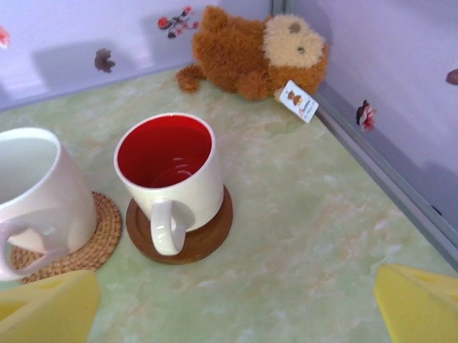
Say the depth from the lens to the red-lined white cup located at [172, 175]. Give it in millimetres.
Around 298 mm.

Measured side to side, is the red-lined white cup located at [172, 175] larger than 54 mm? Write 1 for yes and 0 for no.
1

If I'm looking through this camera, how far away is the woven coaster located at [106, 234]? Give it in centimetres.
About 27.8 cm from the camera.

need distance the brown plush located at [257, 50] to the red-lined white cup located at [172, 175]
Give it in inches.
Roughly 8.0 in in a straight line.

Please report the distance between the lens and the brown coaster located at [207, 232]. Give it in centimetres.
Looks like 26.8 cm.

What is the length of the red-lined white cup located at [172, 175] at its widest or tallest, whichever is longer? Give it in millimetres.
About 109 mm.

